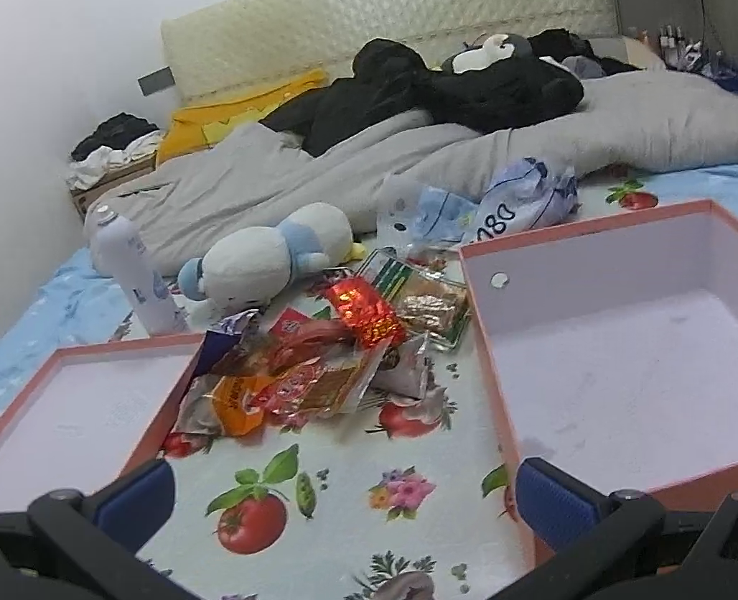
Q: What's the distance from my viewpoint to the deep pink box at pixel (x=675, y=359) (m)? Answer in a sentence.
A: From where the picture was taken, the deep pink box at pixel (x=675, y=359) is about 0.485 m away.
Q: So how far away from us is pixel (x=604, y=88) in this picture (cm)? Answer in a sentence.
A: Relative to the camera, pixel (x=604, y=88) sits at a depth of 107.2 cm.
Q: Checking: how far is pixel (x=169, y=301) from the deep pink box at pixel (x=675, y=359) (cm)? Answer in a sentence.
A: The 3D distance between pixel (x=169, y=301) and the deep pink box at pixel (x=675, y=359) comes to 65.7 cm.
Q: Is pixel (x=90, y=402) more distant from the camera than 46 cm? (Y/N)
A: Y
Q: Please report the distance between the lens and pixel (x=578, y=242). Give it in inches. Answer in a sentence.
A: Relative to the camera, pixel (x=578, y=242) sits at a depth of 21.4 in.
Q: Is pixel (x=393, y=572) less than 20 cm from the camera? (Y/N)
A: N
